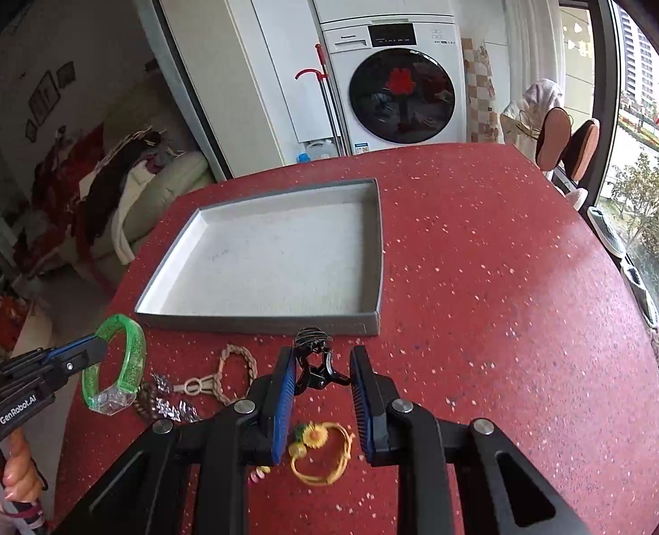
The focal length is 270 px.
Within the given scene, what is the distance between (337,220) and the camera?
348 millimetres

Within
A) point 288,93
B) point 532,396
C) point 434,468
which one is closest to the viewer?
point 434,468

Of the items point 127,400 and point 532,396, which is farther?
point 532,396

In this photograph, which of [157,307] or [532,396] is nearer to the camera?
[532,396]

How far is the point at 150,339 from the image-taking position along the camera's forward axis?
284 mm

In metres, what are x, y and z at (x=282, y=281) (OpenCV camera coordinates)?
(-0.051, 0.015, 0.295)

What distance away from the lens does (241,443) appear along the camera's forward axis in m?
0.058

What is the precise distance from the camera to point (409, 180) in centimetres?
38.8

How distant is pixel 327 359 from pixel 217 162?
1228 millimetres

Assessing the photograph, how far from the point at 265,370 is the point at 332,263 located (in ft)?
0.437

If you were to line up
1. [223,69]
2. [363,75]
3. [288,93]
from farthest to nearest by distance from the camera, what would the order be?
[288,93]
[363,75]
[223,69]

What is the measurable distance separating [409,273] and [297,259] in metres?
0.126

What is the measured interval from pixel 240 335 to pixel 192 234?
0.702 ft

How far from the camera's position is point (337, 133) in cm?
112.0

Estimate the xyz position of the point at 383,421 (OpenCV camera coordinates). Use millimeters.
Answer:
(15, 43, 67)

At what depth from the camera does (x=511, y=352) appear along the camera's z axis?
0.187m

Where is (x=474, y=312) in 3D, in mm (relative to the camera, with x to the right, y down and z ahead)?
(133, 39, 222)

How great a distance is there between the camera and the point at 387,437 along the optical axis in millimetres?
63

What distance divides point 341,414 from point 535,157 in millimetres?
1058

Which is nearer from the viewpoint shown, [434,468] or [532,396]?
[434,468]

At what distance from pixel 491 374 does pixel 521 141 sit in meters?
0.998

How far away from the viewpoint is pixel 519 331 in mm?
196

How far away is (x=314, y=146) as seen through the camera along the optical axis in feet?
4.392
